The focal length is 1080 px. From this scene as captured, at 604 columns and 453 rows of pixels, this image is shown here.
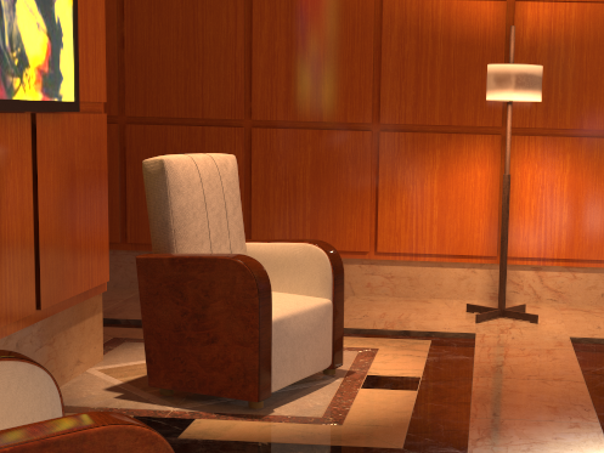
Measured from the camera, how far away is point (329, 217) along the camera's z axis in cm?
678

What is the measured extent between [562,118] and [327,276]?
2.48 m

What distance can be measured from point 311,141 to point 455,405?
2.82 meters

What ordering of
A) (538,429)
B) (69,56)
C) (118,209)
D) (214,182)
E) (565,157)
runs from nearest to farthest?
1. (538,429)
2. (69,56)
3. (214,182)
4. (565,157)
5. (118,209)

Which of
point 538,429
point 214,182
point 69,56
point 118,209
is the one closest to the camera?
point 538,429

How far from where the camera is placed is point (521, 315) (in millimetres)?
6039

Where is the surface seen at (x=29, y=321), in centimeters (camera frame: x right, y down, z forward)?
(-103, 36, 422)

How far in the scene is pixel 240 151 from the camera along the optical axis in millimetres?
6837

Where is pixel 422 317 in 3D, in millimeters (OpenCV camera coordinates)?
(690, 523, 6138)

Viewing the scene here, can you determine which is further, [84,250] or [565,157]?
[565,157]

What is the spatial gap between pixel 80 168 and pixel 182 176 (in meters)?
0.48

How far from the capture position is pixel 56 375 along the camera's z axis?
14.8 feet

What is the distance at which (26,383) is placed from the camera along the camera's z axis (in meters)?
2.50

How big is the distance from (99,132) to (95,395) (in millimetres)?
1162

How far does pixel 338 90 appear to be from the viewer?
6690 millimetres

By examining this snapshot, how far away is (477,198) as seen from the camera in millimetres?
6609

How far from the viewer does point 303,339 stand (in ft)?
14.5

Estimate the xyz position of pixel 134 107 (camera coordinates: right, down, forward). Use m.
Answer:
(-1.04, -0.74, 6.92)

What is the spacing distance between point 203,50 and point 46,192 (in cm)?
271

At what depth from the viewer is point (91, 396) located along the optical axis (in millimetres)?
4416

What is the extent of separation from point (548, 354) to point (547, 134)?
180cm

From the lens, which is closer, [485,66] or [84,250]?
[84,250]

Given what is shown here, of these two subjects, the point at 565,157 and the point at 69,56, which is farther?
the point at 565,157
